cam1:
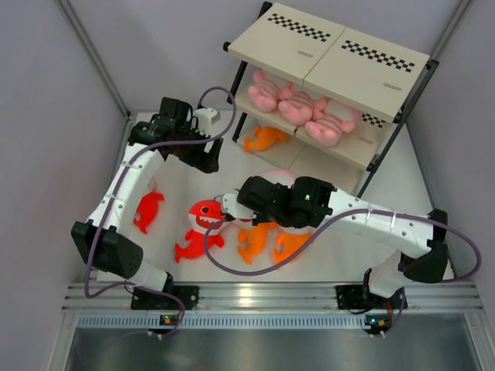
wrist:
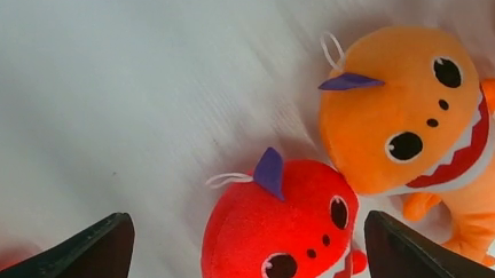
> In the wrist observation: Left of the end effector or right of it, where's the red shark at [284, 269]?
Right.
